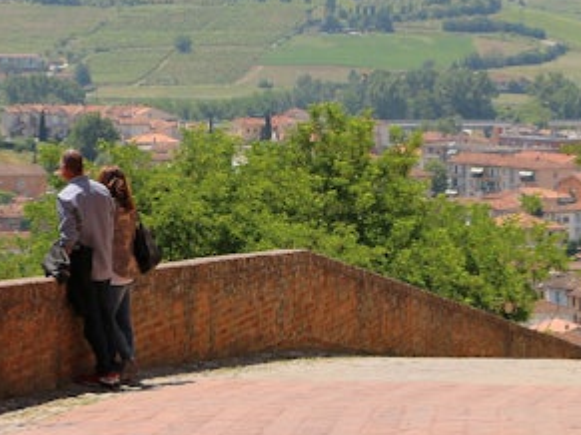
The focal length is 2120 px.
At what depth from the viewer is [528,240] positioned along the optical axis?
5586 centimetres

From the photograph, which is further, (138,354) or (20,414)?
(138,354)

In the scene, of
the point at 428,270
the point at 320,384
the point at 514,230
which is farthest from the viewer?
the point at 514,230

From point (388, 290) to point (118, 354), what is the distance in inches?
328

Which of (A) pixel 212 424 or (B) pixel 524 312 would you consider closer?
(A) pixel 212 424

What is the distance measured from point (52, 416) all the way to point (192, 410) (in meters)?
0.93

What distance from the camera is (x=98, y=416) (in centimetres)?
1385

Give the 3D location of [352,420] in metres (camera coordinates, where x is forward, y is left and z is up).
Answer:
(13.66, -0.40, -1.29)

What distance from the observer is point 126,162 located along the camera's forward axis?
137 ft

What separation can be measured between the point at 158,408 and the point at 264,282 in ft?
17.4

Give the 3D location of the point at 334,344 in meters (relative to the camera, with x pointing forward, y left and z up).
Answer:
(21.57, -0.44, -1.28)

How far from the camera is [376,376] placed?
17369 mm

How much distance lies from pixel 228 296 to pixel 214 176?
2053cm

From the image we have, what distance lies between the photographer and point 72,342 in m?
15.5

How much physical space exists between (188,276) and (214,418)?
407 centimetres

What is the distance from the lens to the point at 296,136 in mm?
46821

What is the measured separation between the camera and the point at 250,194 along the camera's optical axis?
3915 cm

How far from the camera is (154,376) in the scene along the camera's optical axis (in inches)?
657

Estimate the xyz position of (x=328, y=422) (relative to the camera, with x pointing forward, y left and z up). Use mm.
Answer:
(13513, -239, -1292)

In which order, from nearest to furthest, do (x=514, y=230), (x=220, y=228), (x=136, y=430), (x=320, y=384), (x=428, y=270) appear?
(x=136, y=430) → (x=320, y=384) → (x=220, y=228) → (x=428, y=270) → (x=514, y=230)

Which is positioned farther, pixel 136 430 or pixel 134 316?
pixel 134 316

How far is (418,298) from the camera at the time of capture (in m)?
24.7

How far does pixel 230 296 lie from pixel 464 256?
89.8 feet
